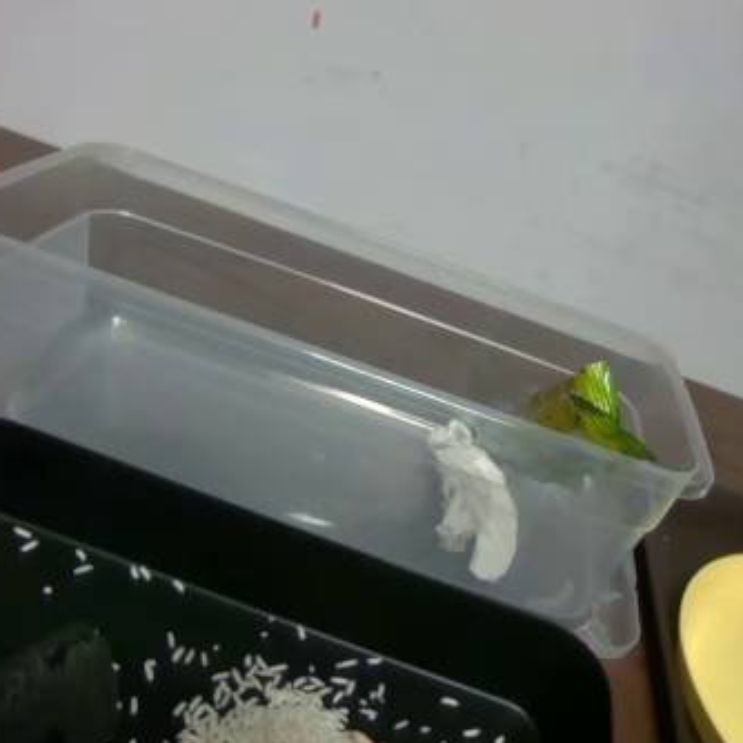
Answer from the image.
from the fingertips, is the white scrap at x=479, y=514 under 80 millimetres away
Nope.
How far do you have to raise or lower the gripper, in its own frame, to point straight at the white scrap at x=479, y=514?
Down 101 millimetres.
